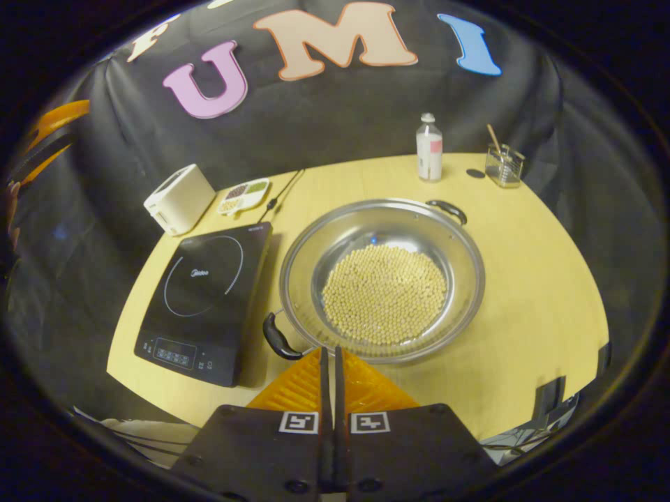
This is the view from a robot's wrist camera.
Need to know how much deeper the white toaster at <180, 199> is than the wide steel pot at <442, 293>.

The white toaster at <180, 199> is more remote from the camera than the wide steel pot at <442, 293> by 19.7 cm.

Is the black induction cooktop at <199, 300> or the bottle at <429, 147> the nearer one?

The nearer to the camera, of the black induction cooktop at <199, 300> and the bottle at <429, 147>, is the black induction cooktop.

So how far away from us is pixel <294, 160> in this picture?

From the look of it, pixel <294, 160> is 64.8 cm from the camera.

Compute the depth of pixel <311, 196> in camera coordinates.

Pixel <311, 196> lies at roughly 56.2 cm from the camera.

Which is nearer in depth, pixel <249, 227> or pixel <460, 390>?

In the comparison between pixel <249, 227> and pixel <460, 390>, the closer to the camera is pixel <460, 390>.

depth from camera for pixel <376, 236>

Looking through the camera, pixel <376, 236> is about 39.6 cm away.

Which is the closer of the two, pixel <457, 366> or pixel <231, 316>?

Out of pixel <457, 366> and pixel <231, 316>, closest to the camera is pixel <457, 366>.

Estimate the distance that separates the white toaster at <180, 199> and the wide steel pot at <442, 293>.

Taking depth into account, the white toaster at <180, 199> and the wide steel pot at <442, 293> are 66.4 cm apart.

